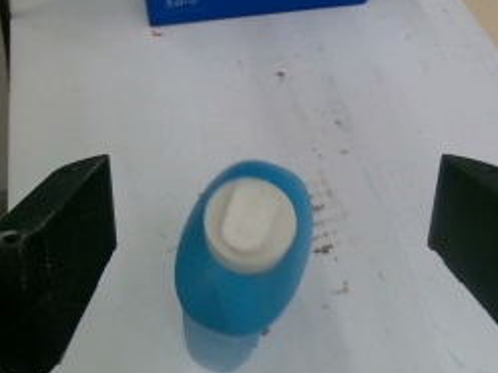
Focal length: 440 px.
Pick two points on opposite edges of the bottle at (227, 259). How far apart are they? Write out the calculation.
Physical span ≈ 4.8 cm
Opposite edges: (181, 239), (293, 289)
Apparent span = √((293 - 181)² + (289 - 239)²) = 123 px
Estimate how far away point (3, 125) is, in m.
1.17
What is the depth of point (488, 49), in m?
0.47
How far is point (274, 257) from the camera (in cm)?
14.6
